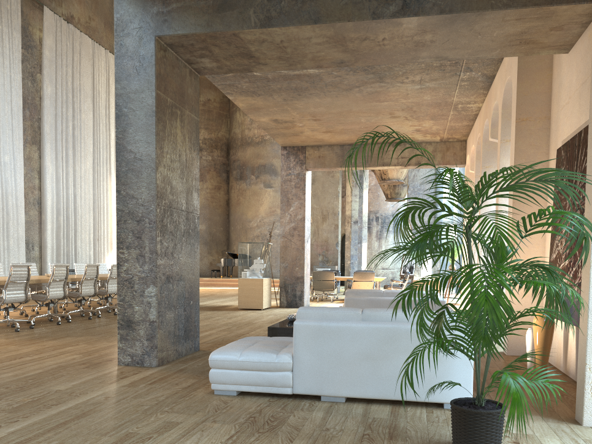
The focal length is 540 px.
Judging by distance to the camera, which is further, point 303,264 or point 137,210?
point 303,264

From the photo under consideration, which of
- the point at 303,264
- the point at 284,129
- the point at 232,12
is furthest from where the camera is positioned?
the point at 303,264

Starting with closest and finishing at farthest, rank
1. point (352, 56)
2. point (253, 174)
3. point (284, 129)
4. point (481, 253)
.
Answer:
1. point (352, 56)
2. point (481, 253)
3. point (284, 129)
4. point (253, 174)

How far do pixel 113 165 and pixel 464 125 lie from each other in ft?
45.7

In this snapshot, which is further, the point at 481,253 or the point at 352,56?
the point at 481,253

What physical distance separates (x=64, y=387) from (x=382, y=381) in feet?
8.73

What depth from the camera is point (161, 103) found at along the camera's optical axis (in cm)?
565

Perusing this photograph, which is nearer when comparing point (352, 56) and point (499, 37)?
point (499, 37)

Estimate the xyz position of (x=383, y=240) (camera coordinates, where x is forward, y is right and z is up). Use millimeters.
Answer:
(25840, 4160, -904)

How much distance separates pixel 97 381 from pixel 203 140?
24.9 meters

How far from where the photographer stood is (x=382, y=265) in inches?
1014

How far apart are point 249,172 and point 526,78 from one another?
71.3 ft

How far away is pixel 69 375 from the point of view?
16.1 ft

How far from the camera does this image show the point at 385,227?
2588 cm

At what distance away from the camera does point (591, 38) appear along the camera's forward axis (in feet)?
16.7

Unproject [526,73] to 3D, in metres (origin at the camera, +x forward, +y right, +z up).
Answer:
(6.51, 2.67, 1.70)

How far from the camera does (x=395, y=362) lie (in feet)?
12.9

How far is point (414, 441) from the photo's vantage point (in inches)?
121

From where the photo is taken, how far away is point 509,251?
10.2 feet

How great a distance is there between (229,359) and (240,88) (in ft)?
19.1

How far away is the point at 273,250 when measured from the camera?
88.4 feet

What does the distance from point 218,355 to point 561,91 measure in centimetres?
461

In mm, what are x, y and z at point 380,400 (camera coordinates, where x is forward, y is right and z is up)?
(4059, 657, -1390)
